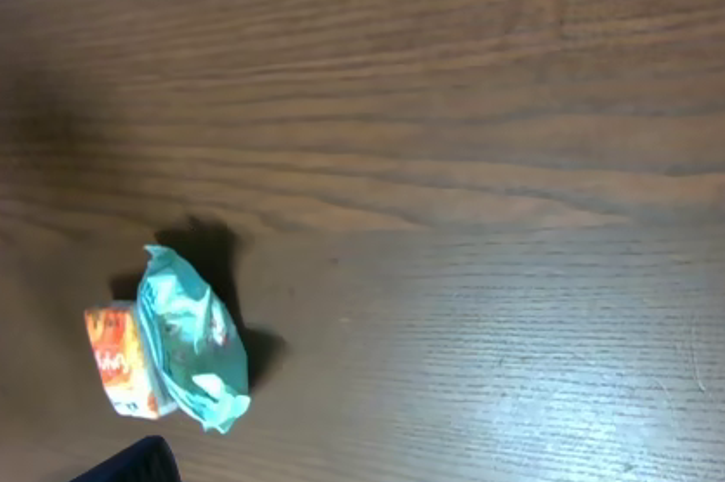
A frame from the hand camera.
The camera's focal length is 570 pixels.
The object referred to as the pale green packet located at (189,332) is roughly 11.8 cm long.
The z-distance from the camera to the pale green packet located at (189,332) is 32.8 cm.
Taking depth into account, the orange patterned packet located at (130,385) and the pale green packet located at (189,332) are 6.8 cm apart.
